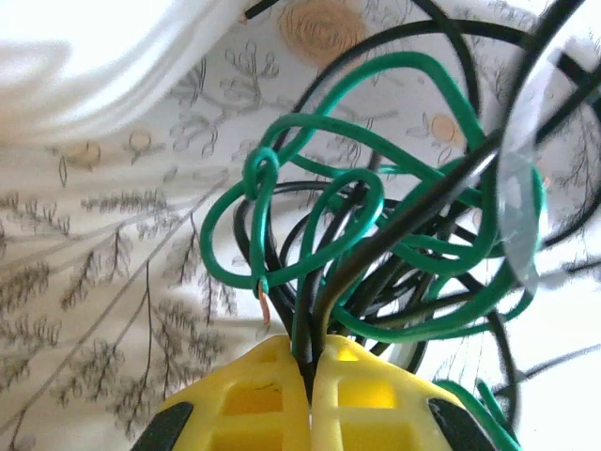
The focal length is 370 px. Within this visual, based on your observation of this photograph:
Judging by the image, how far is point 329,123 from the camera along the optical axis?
0.082 m

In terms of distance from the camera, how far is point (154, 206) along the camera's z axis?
0.119 meters

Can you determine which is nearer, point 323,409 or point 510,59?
point 323,409

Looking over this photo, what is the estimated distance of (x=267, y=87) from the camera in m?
0.141

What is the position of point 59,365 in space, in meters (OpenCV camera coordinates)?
(-0.068, 0.039, 0.101)

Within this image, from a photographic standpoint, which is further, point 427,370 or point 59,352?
point 427,370

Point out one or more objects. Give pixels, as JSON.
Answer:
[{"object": "green strand", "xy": [265, 169]}]

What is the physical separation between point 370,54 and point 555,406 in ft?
0.512

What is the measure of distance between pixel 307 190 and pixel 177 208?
0.149 ft

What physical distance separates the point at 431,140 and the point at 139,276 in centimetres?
12.3

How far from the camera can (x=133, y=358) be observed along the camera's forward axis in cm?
10.6

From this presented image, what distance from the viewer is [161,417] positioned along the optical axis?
6.0cm

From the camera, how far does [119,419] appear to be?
0.101m

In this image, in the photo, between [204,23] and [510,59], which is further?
[510,59]

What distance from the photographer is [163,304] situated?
4.39 inches

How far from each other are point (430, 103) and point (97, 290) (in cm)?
14.6

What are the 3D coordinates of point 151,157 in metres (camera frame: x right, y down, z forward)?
(-0.051, -0.023, 0.122)

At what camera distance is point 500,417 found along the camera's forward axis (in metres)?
0.125
